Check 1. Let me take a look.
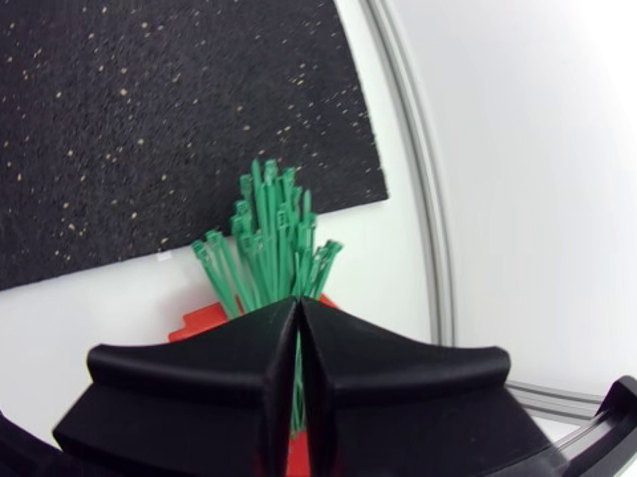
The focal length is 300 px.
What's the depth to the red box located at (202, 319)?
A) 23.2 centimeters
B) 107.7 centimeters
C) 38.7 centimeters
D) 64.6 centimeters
A)
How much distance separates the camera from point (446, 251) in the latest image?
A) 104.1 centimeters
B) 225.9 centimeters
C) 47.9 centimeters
C)
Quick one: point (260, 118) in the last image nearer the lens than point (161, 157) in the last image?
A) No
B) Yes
A)
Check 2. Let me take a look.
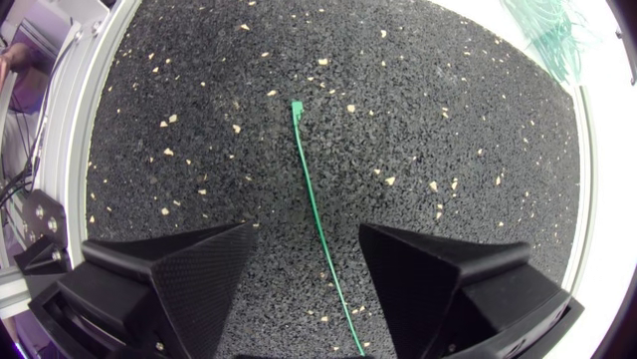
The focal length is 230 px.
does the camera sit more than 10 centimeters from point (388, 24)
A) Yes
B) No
A)
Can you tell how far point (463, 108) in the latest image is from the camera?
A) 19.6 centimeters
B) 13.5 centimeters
B)
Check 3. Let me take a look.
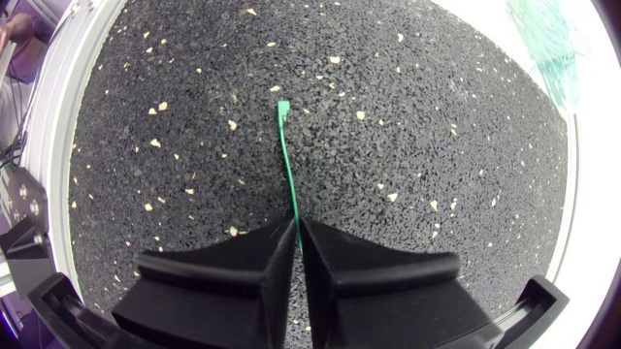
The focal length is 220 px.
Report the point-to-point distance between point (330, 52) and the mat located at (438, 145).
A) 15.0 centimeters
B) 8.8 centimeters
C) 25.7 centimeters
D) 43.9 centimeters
B)
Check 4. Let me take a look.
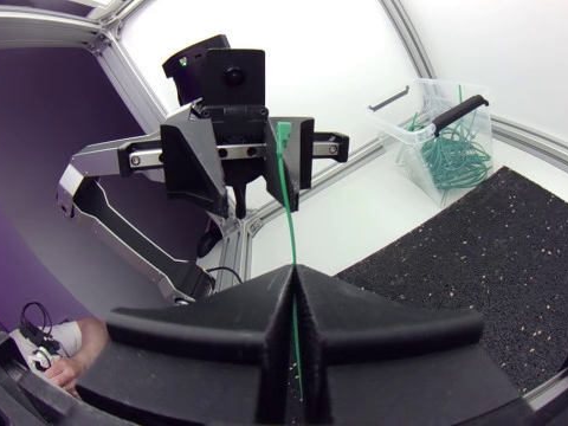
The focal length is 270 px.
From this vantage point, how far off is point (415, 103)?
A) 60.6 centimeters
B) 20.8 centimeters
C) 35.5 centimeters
A)
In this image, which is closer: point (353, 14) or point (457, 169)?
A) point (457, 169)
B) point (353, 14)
A)
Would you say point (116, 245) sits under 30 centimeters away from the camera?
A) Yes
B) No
B)
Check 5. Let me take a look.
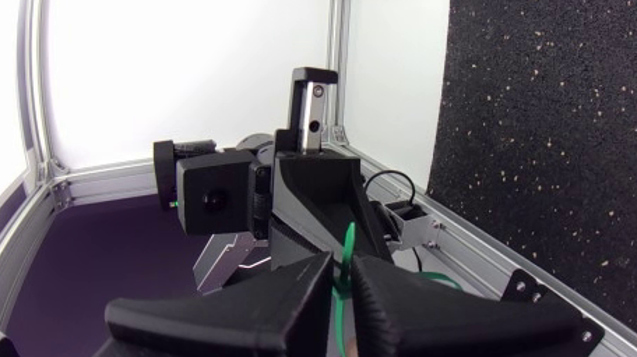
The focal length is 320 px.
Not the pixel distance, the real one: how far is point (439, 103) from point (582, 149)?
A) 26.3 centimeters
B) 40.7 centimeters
A)
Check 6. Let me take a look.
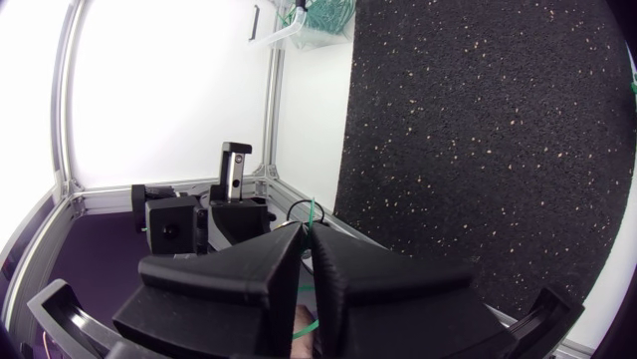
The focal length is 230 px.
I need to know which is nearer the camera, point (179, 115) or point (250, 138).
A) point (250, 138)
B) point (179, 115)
B)
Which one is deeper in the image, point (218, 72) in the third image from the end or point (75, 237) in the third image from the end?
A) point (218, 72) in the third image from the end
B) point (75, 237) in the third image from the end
B)
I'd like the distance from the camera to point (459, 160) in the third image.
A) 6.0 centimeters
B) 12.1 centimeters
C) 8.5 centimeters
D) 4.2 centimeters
B)
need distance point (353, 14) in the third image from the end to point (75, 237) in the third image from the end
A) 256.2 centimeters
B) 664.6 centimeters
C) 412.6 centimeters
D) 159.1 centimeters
D)
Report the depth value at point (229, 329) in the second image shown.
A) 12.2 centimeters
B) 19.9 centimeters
A)
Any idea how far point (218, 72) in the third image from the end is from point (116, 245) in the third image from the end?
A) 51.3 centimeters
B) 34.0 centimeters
B)
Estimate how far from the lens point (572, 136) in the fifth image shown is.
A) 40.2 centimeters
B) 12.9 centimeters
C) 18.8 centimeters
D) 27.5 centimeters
D)
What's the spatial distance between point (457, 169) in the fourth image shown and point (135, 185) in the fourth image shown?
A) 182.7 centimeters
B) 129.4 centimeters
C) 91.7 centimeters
A)
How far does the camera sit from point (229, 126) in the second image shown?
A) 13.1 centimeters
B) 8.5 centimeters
A)
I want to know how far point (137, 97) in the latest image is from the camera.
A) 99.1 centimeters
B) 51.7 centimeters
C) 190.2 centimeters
B)
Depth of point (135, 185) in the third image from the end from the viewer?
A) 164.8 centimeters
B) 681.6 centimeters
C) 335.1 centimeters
A)
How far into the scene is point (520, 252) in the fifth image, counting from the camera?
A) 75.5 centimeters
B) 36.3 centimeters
B)
